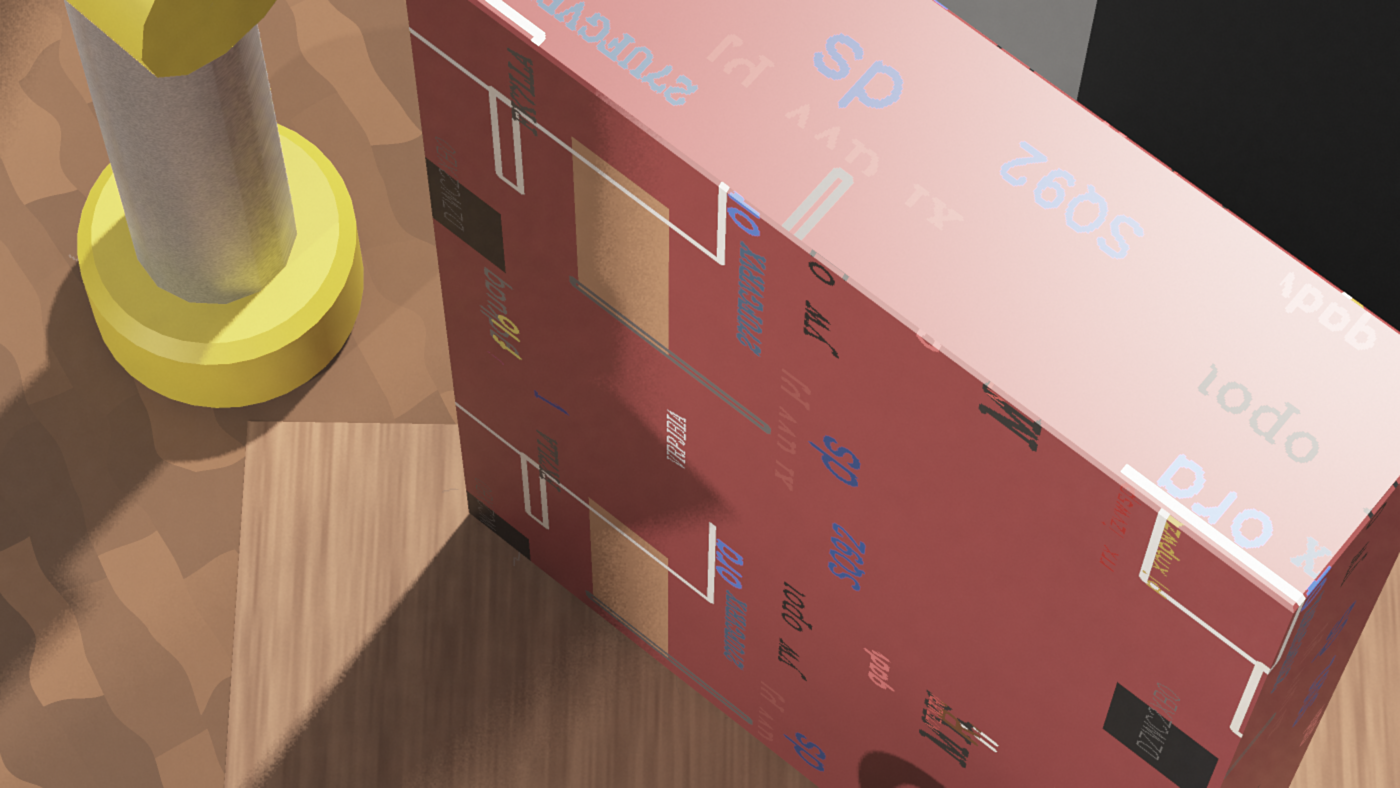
As for the spot at pixel column 607, row 262 and the spot at pixel column 797, row 757, the farther away is the spot at pixel column 797, row 757.
The distance between the lens and the spot at pixel column 663, row 363 is 81 centimeters.
The camera is separated from the spot at pixel column 1389, row 38 by 144 centimeters.
The spot at pixel column 634, row 593 is at a depth of 95 centimeters.
